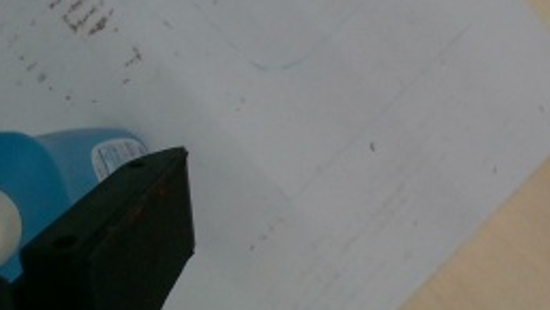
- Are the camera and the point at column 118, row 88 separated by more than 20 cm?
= Yes.
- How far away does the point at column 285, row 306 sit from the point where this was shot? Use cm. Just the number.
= 36.5
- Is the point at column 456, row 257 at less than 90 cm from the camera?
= Yes.
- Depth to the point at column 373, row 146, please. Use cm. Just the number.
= 36.2
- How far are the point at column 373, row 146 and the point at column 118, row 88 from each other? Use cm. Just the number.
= 19.6
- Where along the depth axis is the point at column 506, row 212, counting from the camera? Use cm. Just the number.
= 38.4
